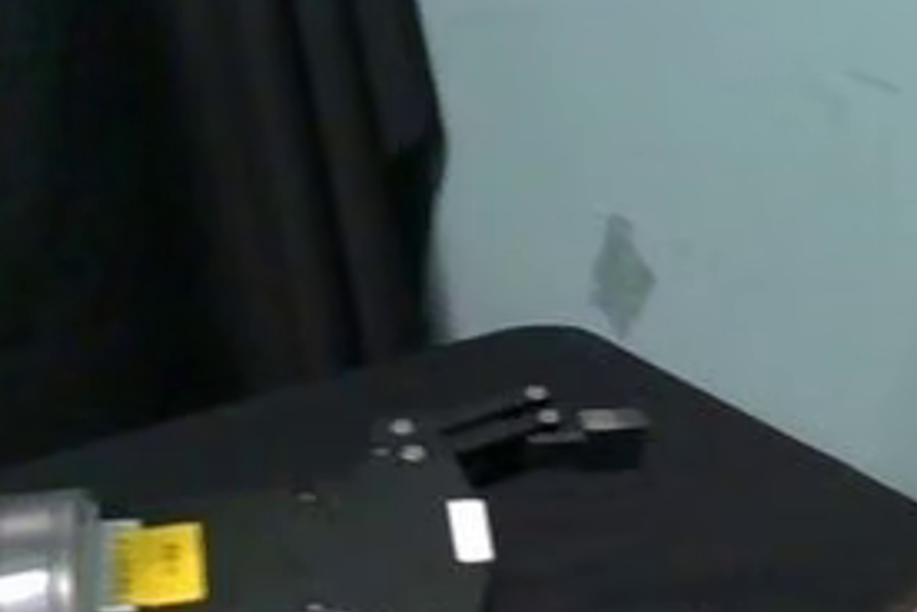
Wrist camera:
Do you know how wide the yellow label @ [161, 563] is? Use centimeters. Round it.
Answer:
2
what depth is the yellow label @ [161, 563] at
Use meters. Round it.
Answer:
0.32
